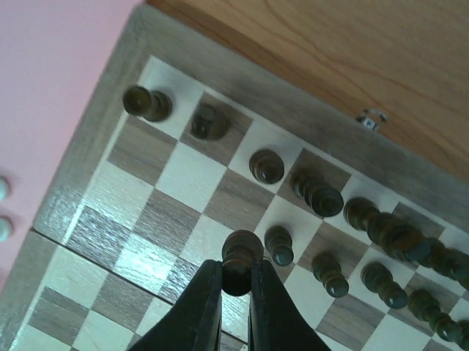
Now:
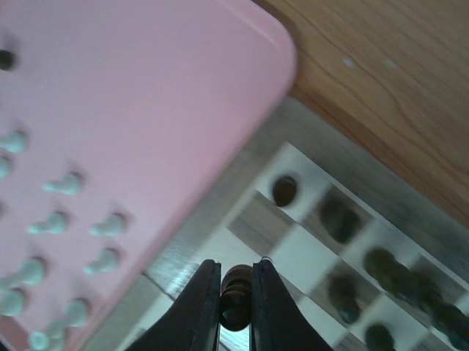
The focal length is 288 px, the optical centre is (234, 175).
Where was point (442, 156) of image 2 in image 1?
[319, 49]
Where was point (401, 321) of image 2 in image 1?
[297, 217]
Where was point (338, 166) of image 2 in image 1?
[207, 72]
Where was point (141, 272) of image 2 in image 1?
[30, 229]
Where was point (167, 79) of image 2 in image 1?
[12, 10]
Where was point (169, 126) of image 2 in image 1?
[31, 67]
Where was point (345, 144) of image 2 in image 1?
[210, 46]
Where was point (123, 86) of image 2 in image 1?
out of view
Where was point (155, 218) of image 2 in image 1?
[41, 172]
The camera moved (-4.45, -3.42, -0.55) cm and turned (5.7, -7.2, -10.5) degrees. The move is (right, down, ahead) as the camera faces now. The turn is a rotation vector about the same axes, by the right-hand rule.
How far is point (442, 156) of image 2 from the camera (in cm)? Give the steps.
Same point in image 1: (319, 49)
Lens distortion: small
With the camera's turn undone = (319, 49) rotated by (-5.7, 7.2, 10.5) degrees = (376, 97)
Disparity in x = 376 - 442 = -66 px
Pixels from centre = 376 - 234 = 142 px
Depth = (focal length · move right - pixels from centre · move ahead) / disparity = (288 · (-4.45) - 142 · (-0.55)) / (-66) = (-1281.6 - (-78.1)) / (-66) = -1203.5 / (-66) = 18.2 cm
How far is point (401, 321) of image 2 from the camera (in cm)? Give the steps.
Same point in image 1: (297, 217)
Lens distortion: small
With the camera's turn undone = (297, 217) rotated by (-5.7, 7.2, 10.5) degrees = (326, 264)
Disparity in x = 326 - 401 = -75 px
Pixels from centre = 326 - 234 = 92 px
Depth = (focal length · move right - pixels from centre · move ahead) / disparity = (288 · (-4.45) - 92 · (-0.55)) / (-75) = (-1281.6 - (-50.6)) / (-75) = -1231 / (-75) = 16.4 cm
